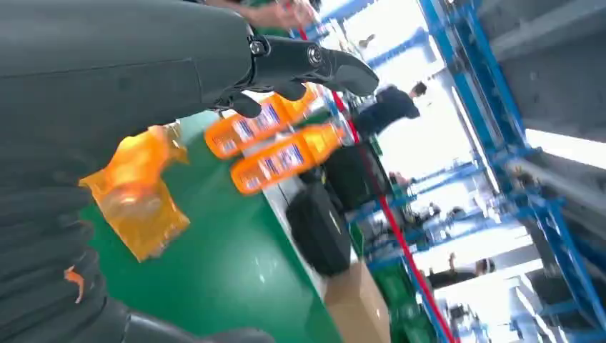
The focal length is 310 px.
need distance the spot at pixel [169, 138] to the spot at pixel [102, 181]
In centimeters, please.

roughly 18.3 cm

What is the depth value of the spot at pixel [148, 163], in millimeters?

The depth is 482 mm.

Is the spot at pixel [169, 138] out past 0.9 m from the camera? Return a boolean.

False

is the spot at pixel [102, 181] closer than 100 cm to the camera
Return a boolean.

True

